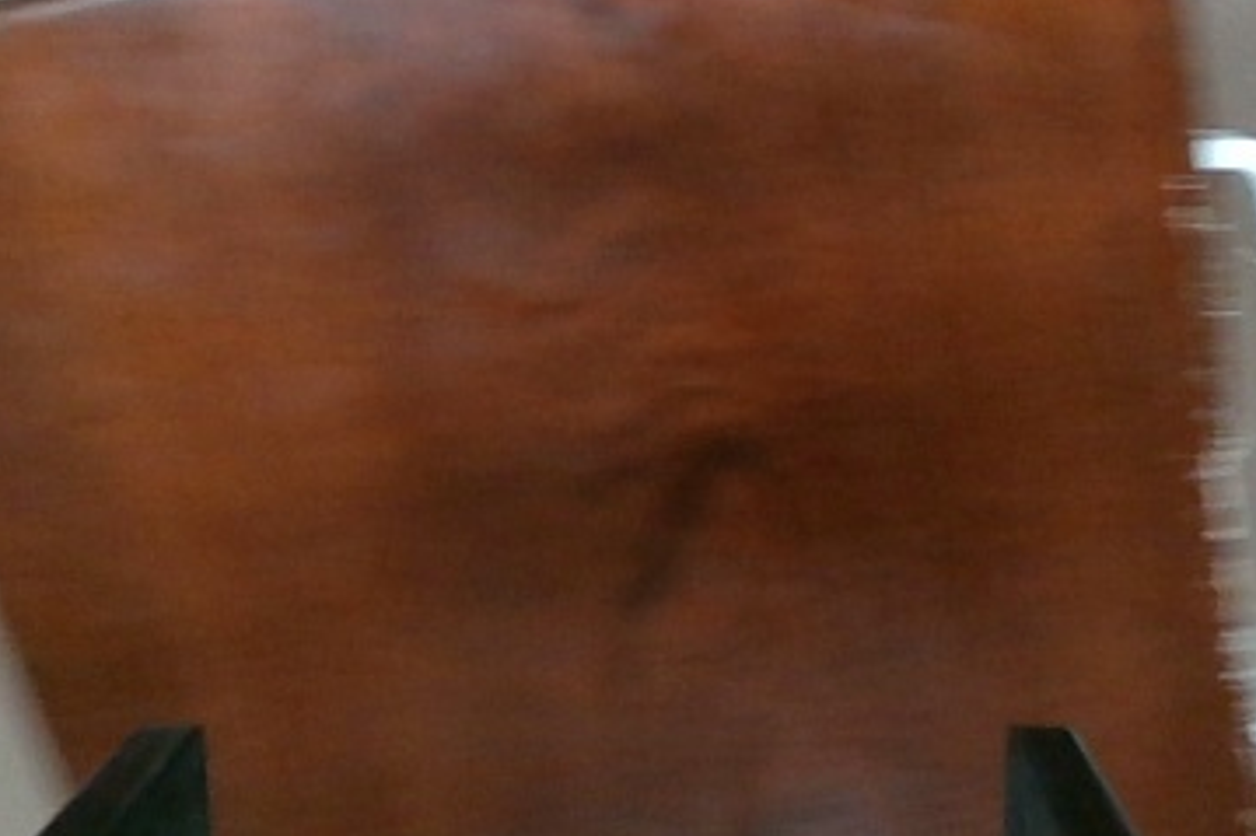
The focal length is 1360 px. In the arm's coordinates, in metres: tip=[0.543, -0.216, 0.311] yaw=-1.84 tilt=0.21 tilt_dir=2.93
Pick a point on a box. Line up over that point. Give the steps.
Box: pixel (582, 445)
Where the gripper would land: (634, 395)
Gap right in the picture ≈ -0.010 m
Gap up in the picture ≈ -0.011 m
Picture right, in the arm's axes = (cos(yaw), sin(yaw)) = (cos(-1.84), sin(-1.84)) = (-0.266, -0.964)
Picture up, in the arm's axes = (-sin(yaw), cos(yaw)) = (0.964, -0.266)
Move = gap right · picture right + gap up · picture up = -0.010 · (-0.266, -0.964) + (-0.011) · (0.964, -0.266) = (-0.008, 0.013) m
New position = tip + move = (0.543, -0.216) + (-0.008, 0.013) = (0.535, -0.203) m
Distance to move = √((-0.008)² + 0.013²) = 0.015 m
Lined up already (within 0.02 m)? 0.015 < 0.02, so yes
